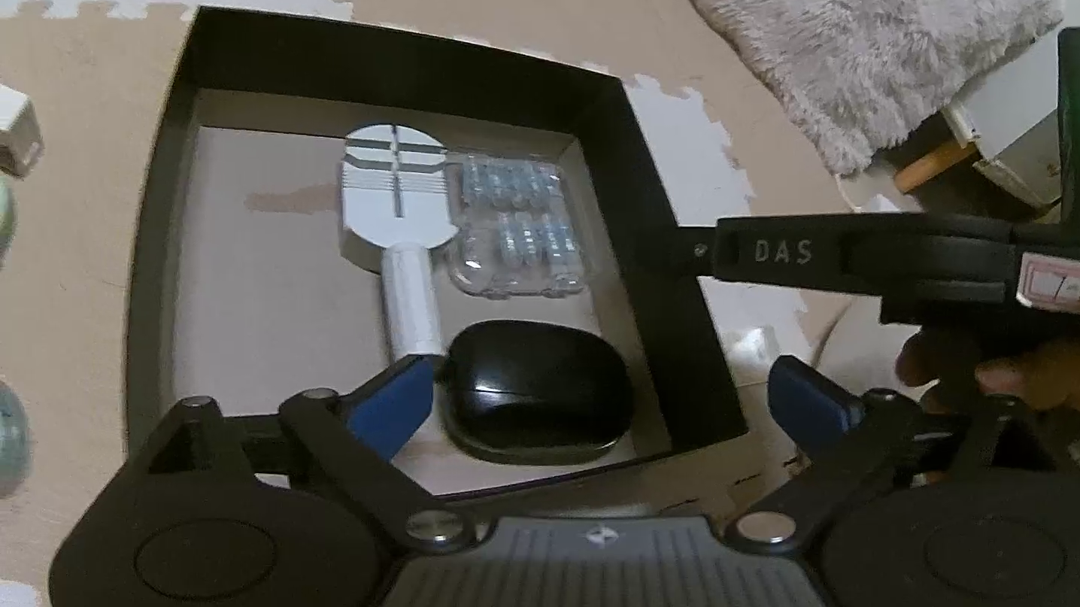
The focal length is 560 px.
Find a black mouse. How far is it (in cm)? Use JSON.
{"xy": [538, 389], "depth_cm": 20.1}
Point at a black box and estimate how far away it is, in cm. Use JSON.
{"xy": [181, 163], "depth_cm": 17.9}
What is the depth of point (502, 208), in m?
0.26
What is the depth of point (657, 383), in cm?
23.4
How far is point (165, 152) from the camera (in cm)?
14.5
